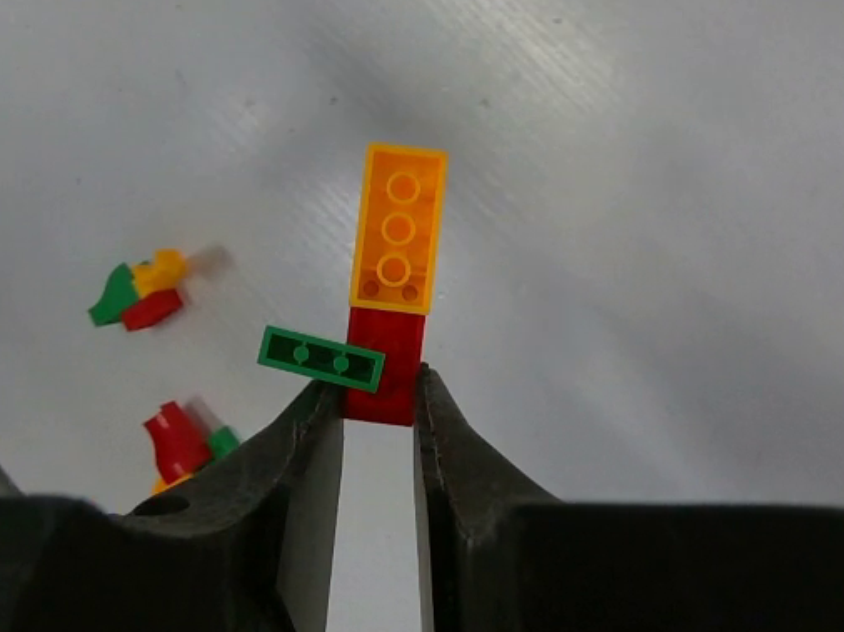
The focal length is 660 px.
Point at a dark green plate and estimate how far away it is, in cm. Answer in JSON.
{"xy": [322, 357], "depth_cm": 12.9}
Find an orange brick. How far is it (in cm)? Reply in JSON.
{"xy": [401, 229], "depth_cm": 12.6}
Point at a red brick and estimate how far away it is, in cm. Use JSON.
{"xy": [392, 366], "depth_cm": 13.3}
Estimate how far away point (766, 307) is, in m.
0.226
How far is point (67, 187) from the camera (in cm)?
32.5
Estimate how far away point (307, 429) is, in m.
0.104
